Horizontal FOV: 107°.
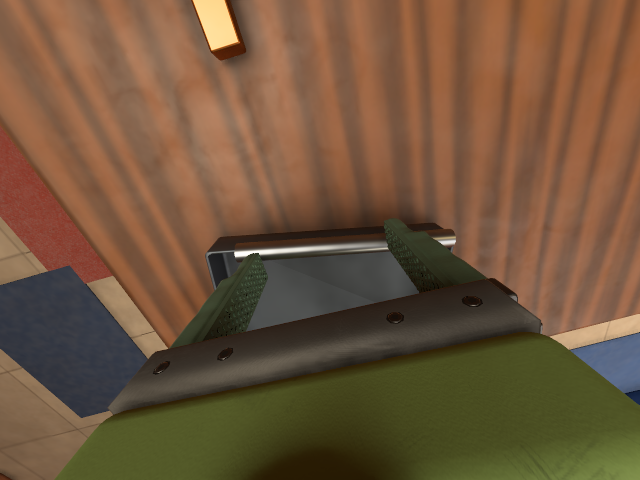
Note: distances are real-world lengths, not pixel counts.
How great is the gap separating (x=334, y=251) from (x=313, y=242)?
19 mm

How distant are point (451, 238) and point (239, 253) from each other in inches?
6.80

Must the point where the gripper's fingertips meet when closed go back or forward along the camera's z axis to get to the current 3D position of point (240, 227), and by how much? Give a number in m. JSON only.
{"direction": "forward", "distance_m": 0.043}

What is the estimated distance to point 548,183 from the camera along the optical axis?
0.23 m

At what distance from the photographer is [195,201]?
216 mm

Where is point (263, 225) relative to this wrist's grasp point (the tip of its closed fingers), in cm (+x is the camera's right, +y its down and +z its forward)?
(-5.7, -2.2, 4.4)

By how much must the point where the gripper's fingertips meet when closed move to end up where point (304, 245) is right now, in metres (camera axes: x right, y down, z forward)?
(-0.015, -0.004, 0.004)

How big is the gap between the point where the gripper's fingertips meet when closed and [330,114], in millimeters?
113

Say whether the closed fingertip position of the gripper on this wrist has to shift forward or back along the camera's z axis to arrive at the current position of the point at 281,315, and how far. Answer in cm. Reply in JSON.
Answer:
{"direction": "forward", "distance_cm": 8.4}

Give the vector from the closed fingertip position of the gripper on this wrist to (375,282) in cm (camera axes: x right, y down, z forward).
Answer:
(5.9, 3.9, 7.5)

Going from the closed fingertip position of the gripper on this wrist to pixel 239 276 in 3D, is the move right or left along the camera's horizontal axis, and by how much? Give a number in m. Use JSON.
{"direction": "left", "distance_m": 0.054}

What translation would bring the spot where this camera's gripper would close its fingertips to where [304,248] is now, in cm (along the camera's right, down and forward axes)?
(-1.5, -0.1, 0.3)

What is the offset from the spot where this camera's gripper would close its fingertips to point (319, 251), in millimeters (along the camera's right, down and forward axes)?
(-3, 1, 5)

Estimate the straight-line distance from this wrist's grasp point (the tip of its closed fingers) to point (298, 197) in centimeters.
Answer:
6.4

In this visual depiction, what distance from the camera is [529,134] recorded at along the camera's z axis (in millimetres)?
214

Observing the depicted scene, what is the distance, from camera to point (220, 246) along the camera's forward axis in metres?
0.21

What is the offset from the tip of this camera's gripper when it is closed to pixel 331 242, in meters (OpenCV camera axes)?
(0.007, -0.006, 0.005)

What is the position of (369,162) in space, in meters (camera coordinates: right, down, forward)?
(0.045, -0.070, 0.213)

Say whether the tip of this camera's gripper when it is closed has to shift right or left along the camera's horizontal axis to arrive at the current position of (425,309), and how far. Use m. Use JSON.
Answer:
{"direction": "right", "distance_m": 0.027}
